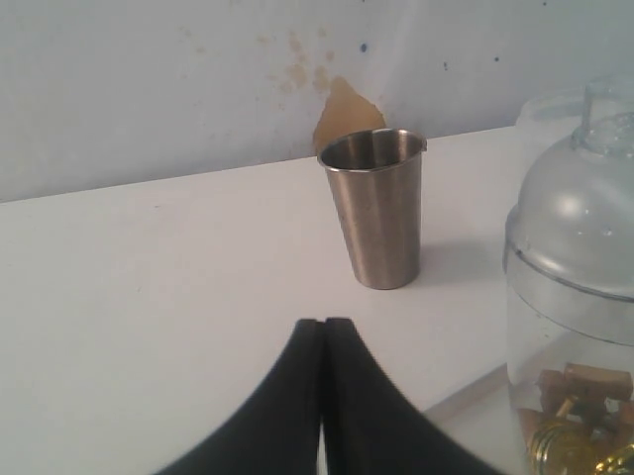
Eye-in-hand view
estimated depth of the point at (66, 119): 77.2 cm.
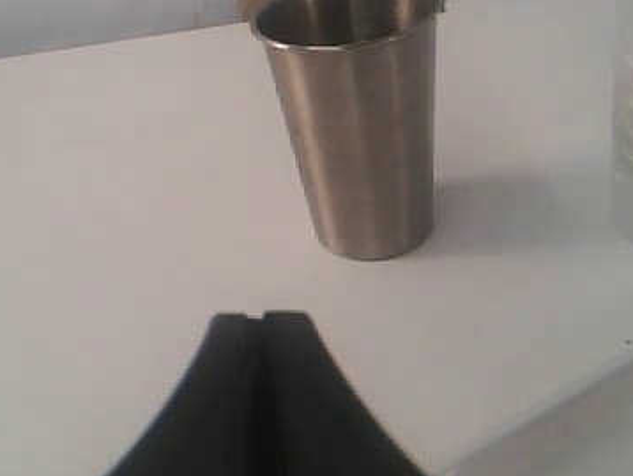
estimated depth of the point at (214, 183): 52.9 cm.
